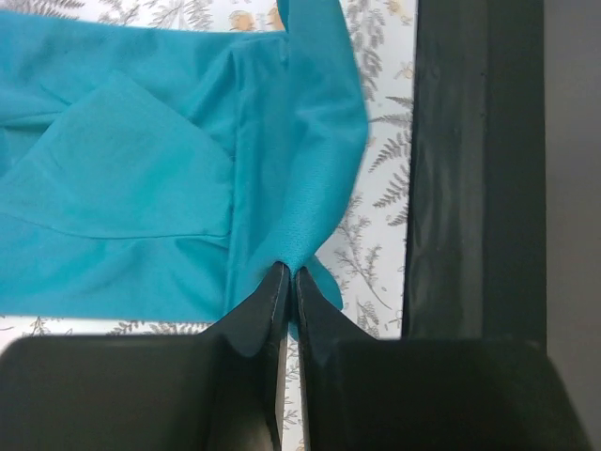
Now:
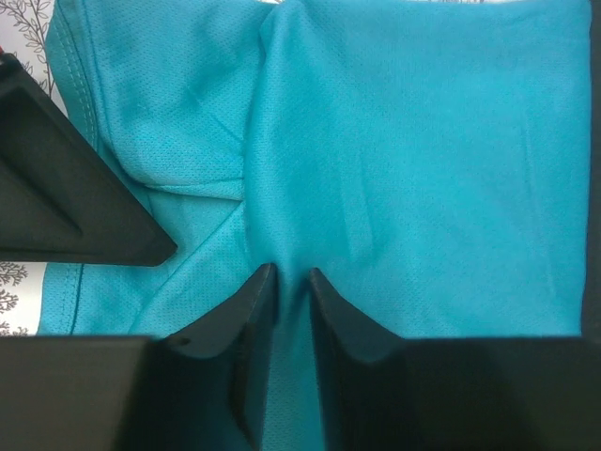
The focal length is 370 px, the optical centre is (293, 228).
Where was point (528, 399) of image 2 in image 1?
on the gripper
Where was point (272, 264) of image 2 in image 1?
moved
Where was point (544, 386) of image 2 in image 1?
on the gripper
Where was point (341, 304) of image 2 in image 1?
on the gripper
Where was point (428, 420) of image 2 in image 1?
on the gripper
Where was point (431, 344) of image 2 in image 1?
on the gripper
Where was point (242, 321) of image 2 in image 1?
on the gripper
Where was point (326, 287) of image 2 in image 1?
on the gripper
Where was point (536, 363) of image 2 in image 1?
on the gripper
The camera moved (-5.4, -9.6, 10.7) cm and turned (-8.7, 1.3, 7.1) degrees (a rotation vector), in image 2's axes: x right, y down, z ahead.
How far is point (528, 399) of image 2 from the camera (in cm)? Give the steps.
Match in image 1: it moves with the camera, so can't triangulate
Depth ≈ 3.0 cm
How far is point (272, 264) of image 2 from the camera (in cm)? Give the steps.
Match in image 1: it moved, so can't triangulate
Depth ≈ 14.2 cm
